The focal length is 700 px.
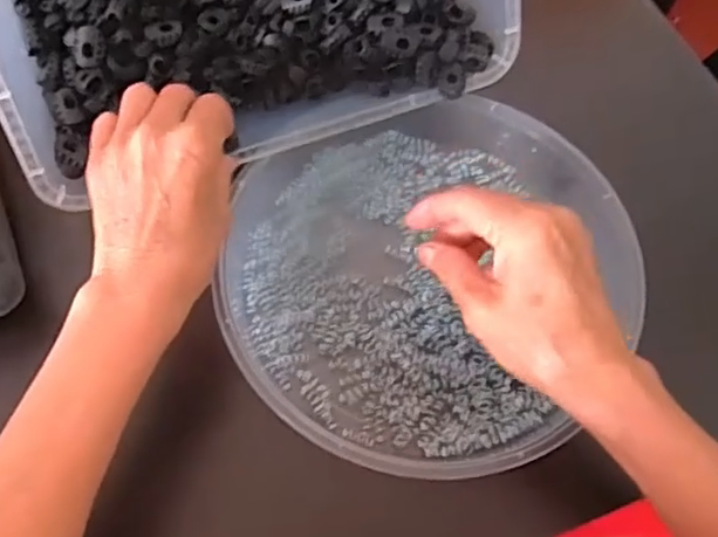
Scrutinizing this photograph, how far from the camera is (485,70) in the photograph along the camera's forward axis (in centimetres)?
44.6

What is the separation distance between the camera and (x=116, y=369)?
0.990 feet

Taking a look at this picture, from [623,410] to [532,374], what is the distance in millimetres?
40

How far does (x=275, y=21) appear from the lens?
17.26 inches

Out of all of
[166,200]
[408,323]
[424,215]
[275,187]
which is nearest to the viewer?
[166,200]

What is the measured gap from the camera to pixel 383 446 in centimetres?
37.6

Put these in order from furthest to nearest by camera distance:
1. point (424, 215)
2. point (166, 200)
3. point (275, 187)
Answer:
1. point (275, 187)
2. point (424, 215)
3. point (166, 200)

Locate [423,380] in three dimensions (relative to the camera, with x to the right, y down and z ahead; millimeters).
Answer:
(36, 62, 390)

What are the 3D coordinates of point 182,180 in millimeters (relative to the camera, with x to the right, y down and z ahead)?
(-82, -41, 325)

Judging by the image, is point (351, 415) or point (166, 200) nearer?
point (166, 200)

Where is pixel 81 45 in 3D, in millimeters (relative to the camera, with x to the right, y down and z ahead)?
(-155, -125, 390)

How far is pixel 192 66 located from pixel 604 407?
0.30 metres

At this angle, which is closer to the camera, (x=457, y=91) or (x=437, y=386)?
(x=437, y=386)

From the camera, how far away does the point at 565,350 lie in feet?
1.01

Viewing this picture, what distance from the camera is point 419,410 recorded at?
384mm

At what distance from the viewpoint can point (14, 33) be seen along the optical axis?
0.39 m

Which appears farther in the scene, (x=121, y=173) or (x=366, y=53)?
(x=366, y=53)

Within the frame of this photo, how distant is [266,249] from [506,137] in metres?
0.17

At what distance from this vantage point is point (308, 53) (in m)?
0.43

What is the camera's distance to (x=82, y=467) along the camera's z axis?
29.3 cm

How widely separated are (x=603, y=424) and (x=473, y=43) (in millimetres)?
254

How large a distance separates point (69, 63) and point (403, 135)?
0.684ft
